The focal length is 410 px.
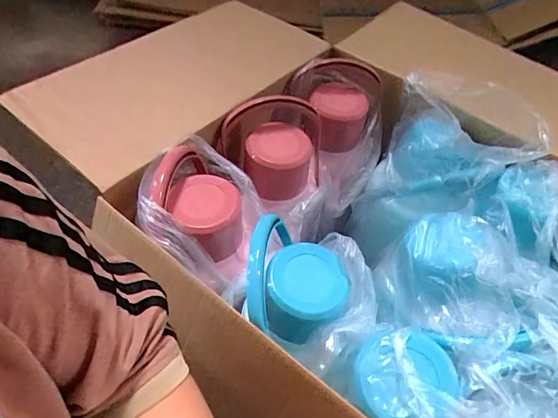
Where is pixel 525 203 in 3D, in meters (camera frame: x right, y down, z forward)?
(0.333, -0.007, 0.554)

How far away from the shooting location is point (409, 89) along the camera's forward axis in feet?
2.199

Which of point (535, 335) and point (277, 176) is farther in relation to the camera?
point (277, 176)

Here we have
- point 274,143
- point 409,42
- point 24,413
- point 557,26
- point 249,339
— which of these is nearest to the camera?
point 24,413

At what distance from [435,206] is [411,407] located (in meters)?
0.324

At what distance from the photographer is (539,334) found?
44.8cm

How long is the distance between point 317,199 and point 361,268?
0.215 m

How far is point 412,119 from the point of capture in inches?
26.83

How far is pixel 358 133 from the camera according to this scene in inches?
29.07

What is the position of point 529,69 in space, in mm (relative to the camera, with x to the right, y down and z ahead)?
(355, -198, 582)

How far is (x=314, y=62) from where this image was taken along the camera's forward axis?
0.647 meters

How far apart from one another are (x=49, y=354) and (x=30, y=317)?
3.3cm

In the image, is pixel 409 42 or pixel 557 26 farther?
pixel 557 26

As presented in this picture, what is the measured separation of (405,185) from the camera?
600 mm

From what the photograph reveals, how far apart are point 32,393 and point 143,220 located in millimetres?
273

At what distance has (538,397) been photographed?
0.410m

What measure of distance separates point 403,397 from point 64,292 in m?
0.314

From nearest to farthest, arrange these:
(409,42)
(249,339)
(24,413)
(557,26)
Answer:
(24,413)
(249,339)
(409,42)
(557,26)

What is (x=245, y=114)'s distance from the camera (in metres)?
0.596

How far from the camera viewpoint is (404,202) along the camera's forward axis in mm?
634

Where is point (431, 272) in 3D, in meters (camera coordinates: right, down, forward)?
(0.180, 0.075, 0.485)

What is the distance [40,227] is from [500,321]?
448 millimetres
